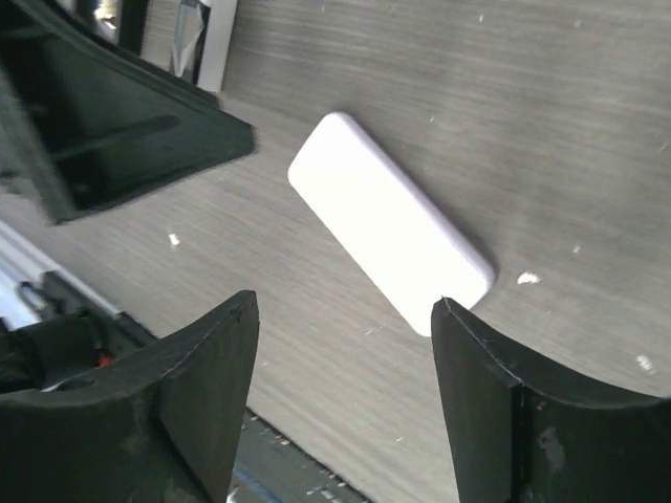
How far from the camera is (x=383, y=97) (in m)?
0.25

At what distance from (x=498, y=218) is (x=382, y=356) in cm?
11.4

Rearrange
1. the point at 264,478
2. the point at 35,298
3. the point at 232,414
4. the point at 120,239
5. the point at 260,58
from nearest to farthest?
the point at 232,414, the point at 260,58, the point at 264,478, the point at 120,239, the point at 35,298

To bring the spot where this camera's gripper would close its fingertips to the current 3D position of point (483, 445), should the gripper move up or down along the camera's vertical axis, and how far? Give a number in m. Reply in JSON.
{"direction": "down", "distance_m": 0.023}

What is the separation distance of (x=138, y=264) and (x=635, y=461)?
0.43 meters

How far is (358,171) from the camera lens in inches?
9.91

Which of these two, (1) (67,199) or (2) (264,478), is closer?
(1) (67,199)

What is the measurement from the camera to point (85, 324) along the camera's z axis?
0.45 m

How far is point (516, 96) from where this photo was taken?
0.21 m

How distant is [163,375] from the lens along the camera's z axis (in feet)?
0.27

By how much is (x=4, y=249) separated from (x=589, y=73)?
2.142 ft

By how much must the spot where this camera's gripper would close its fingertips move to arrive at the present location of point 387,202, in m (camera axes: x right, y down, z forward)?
(0.026, -0.044, 0.096)

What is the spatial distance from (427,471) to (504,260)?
146mm

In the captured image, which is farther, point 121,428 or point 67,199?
point 67,199

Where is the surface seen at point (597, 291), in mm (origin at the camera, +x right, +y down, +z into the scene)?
(124, 19, 209)

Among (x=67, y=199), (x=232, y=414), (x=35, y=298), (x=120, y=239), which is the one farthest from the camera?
(x=35, y=298)

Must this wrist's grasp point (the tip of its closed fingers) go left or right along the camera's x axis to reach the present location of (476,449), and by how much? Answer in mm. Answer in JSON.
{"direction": "right", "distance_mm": 28}

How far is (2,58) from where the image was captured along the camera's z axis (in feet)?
0.49

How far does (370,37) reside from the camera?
0.826 ft

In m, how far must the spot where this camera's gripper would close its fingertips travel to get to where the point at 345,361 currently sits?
0.16

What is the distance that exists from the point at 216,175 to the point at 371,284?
14.8 cm

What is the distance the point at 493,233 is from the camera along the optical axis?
232 mm

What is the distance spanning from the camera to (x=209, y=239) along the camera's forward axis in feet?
1.18

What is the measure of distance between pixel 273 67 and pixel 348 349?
0.19 m

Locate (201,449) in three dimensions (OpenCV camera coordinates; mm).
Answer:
(-28, 42, 97)

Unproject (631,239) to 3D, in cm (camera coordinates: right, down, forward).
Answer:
(13.4, -0.5, 19.8)
